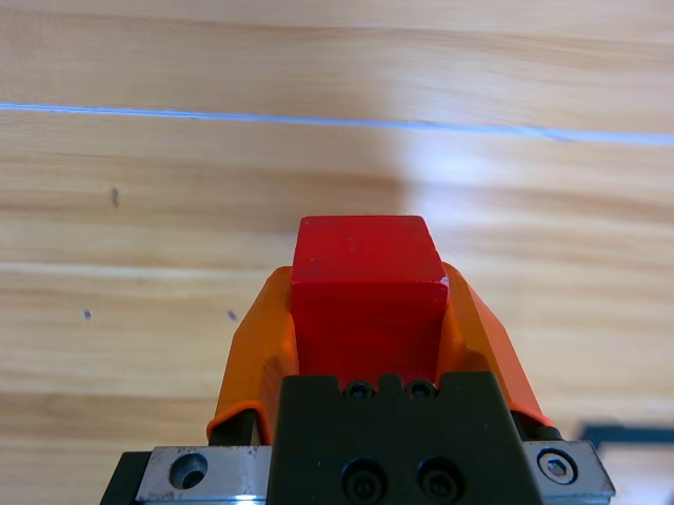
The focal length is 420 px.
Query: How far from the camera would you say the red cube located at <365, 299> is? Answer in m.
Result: 0.110
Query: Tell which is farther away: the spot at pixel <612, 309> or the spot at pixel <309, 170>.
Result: spot at pixel <612, 309>
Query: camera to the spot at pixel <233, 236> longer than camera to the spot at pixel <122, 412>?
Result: No
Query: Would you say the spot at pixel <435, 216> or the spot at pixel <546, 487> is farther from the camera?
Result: spot at pixel <435, 216>
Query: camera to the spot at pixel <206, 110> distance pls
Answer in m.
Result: 0.151
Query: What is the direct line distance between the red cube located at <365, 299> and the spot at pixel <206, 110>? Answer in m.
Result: 0.094
